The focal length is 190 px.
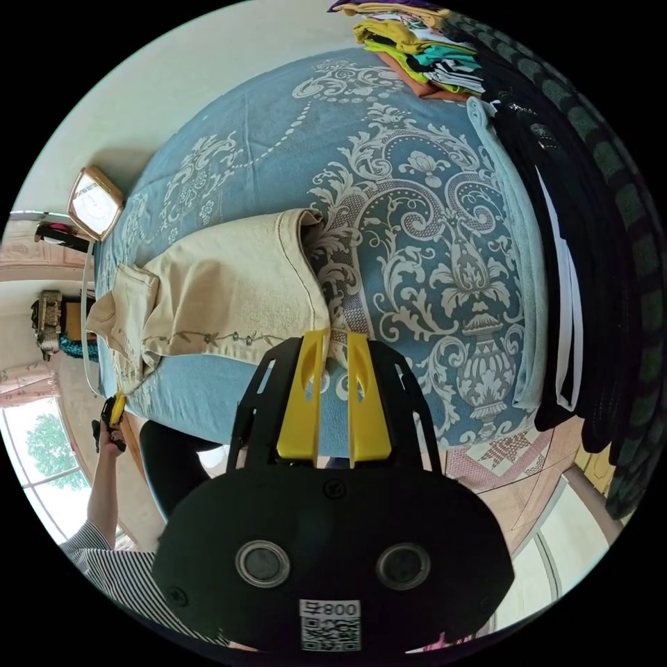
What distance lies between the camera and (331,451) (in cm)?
21.8

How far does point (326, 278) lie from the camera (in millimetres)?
210

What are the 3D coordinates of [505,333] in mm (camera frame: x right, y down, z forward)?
(181, -7, 164)

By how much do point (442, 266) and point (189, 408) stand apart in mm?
458

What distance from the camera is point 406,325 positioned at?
191 millimetres

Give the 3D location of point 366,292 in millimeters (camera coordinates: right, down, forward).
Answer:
(30, -51, 200)

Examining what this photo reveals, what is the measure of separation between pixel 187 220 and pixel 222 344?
27.6cm

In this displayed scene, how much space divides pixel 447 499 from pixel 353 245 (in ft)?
0.724

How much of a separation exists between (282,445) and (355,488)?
0.094 ft

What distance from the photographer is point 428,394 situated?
187 millimetres

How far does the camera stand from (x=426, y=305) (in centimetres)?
18.5

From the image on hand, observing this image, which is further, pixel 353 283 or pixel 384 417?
pixel 353 283

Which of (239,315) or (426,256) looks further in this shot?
(239,315)

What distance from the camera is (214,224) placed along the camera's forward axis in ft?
0.835

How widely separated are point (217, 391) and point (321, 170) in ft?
1.159

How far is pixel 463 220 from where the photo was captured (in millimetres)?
168

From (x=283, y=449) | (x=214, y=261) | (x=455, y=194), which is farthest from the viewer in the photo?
(x=214, y=261)

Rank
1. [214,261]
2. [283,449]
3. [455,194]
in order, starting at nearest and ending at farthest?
[283,449], [455,194], [214,261]

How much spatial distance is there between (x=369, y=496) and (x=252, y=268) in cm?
25.1

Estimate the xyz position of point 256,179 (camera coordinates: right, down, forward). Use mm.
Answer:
(-126, -251, 229)

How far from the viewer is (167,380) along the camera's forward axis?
0.310 m

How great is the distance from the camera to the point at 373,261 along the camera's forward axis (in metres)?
0.197
